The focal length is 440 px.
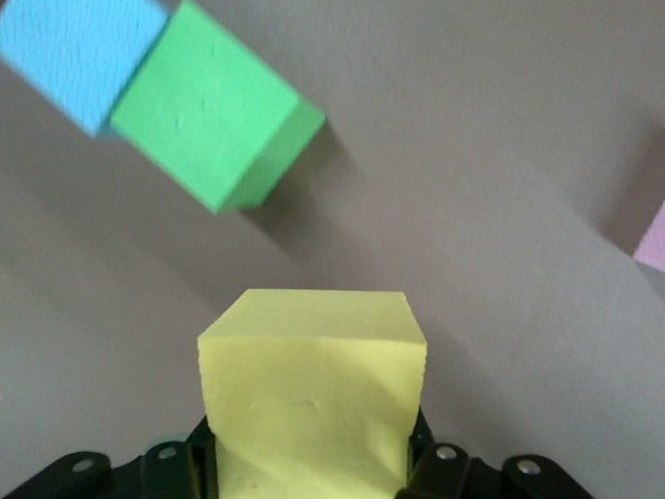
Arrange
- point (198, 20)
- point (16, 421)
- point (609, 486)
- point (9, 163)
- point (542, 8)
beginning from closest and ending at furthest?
point (198, 20)
point (542, 8)
point (609, 486)
point (9, 163)
point (16, 421)

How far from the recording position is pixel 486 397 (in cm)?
24.6

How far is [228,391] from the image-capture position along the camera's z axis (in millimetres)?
121

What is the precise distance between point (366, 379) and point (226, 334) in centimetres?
4.0

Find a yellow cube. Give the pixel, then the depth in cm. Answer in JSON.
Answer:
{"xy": [311, 416], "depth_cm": 12.2}

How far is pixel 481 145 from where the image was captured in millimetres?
224

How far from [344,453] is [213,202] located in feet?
0.379

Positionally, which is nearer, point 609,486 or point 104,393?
point 609,486

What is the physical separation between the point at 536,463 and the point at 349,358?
5.3 cm

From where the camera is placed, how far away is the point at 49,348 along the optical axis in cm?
28.6

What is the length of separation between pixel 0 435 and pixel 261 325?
0.292 metres

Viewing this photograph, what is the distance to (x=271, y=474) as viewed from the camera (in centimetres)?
12.5

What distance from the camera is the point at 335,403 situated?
12.1cm

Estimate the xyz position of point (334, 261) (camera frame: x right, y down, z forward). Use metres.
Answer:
(0.001, 0.007, 0.247)

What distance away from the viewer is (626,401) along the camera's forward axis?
23.4 centimetres

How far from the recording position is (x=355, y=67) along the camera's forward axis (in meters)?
0.228

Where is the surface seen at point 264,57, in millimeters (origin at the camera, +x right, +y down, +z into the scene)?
(-36, -101, 234)
